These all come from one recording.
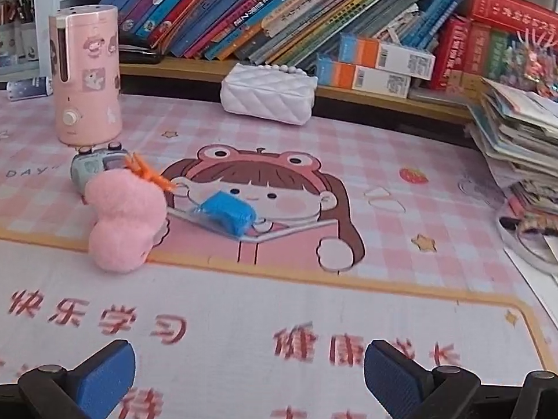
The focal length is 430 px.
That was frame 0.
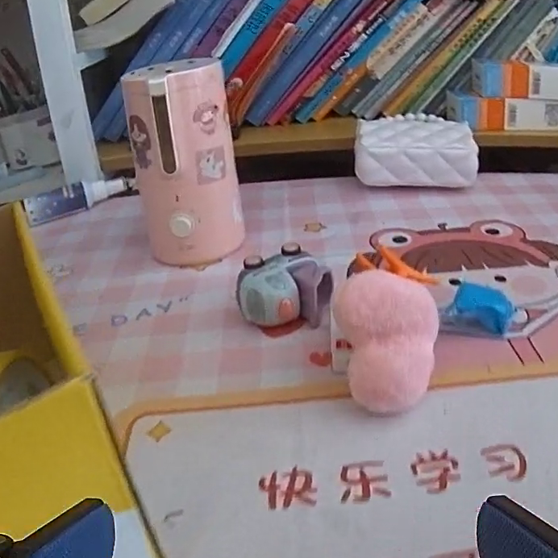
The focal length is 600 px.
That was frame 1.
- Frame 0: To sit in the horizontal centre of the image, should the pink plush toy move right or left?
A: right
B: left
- A
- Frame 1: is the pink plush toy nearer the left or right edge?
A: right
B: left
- A
